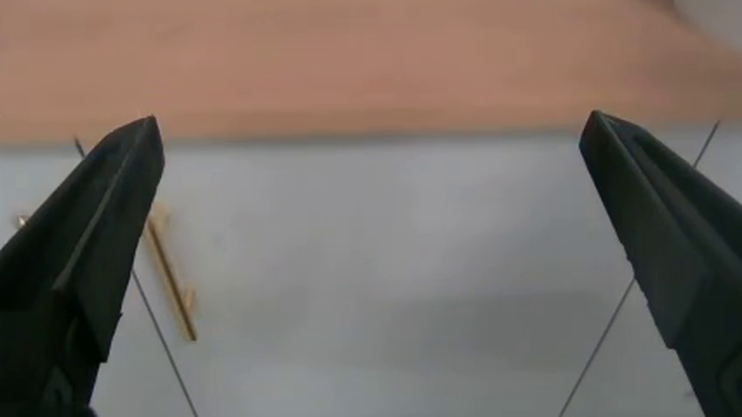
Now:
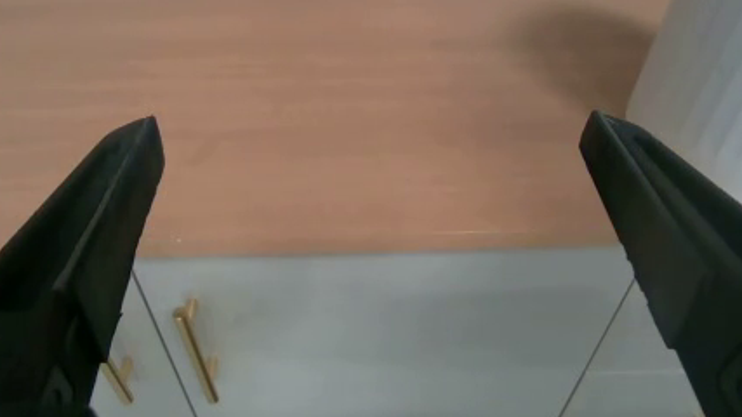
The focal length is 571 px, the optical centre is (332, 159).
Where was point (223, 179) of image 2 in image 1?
[196, 59]
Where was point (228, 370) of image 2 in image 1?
[208, 303]
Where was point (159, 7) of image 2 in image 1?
out of view
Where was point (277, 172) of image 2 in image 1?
[261, 52]
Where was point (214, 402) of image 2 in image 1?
[191, 340]
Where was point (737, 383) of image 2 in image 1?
on the gripper
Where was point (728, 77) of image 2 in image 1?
out of view
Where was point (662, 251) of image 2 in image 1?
on the gripper
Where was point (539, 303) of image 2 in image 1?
[574, 208]
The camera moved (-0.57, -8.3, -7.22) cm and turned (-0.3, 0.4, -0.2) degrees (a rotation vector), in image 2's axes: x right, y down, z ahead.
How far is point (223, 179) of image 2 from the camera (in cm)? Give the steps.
In image 1: (196, 59)
Lens distortion: small
With the camera's turn undone = (196, 59) rotated by (0.3, -0.4, 0.2) degrees = (192, 55)
Disparity in y = 55 − 179 = -124 px
Pixels from centre = 55 − 159 = -104 px
Depth = (focal length × move down − pixels from centre × move ahead) ÷ disparity = (571 × (-8.3) − (-104) × (-7.22)) ÷ (-124) = (-4739.3 − 750.88) ÷ (-124) = -5490.18 ÷ (-124) = 44.3 cm
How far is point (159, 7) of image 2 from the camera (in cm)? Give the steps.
In image 1: out of view, so can't triangulate
Depth by eye ≈ 64.2 cm
